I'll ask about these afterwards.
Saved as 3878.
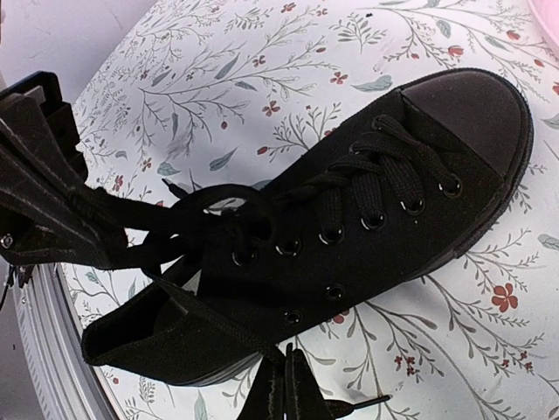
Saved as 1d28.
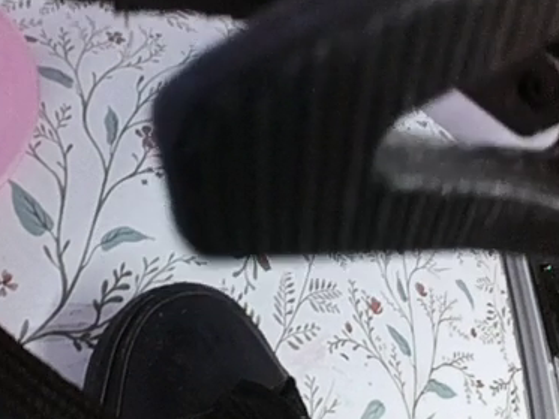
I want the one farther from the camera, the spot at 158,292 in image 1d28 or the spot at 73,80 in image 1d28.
spot at 73,80 in image 1d28

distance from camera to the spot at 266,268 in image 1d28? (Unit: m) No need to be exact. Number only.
0.27

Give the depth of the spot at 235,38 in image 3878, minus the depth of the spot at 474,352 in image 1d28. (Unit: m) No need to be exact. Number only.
-0.06

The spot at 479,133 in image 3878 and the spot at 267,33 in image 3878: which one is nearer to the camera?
spot at 479,133 in image 3878

